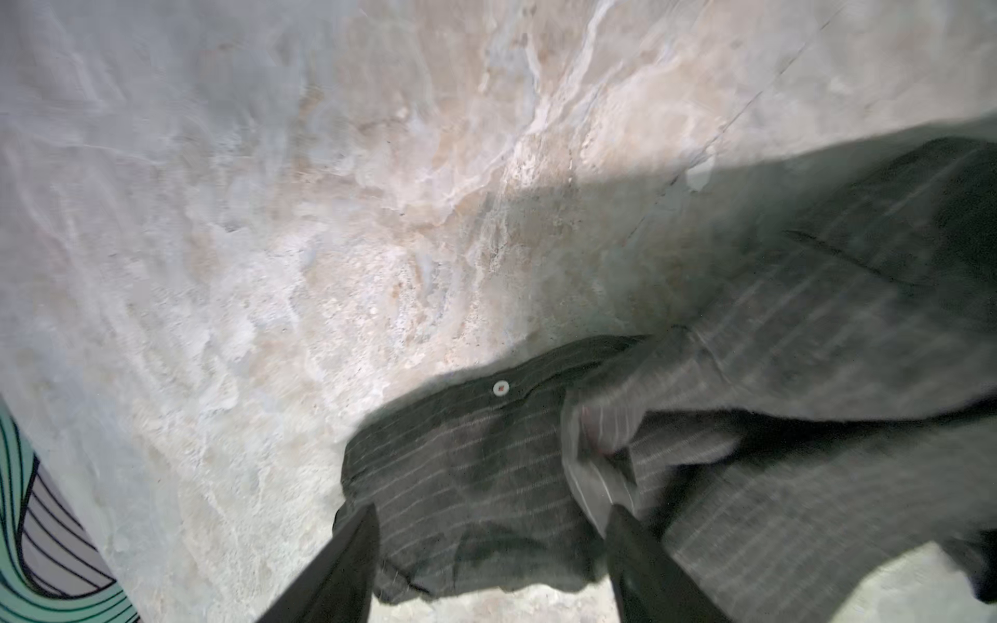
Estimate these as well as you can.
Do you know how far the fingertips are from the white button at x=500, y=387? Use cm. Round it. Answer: It's 14 cm.
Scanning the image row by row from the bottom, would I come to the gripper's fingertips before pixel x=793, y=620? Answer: No.
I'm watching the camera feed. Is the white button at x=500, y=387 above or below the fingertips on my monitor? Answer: The white button at x=500, y=387 appears above the fingertips in the image.
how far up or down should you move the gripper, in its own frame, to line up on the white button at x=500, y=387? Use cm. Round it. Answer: It's 6 cm down.
